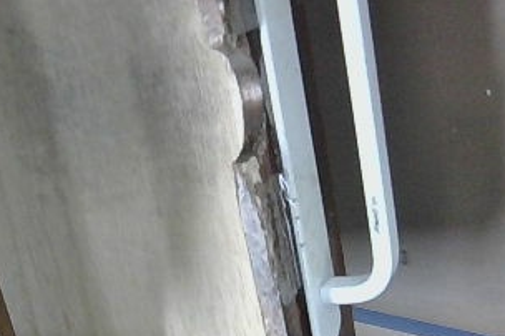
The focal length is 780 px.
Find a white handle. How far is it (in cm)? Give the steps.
Position in the image: (326, 291)
Edges: (272, 107), (377, 91)
Apparent size = √((377 - 272)² + (107 - 91)²) = 106 px
True size ≈ 3.7 cm
Distance from the camera = focal length × true size / apparent size = 780 × 3.7 / 106 = 27.2 cm
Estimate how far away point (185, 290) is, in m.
0.381
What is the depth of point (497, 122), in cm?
39.8
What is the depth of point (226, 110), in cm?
33.5
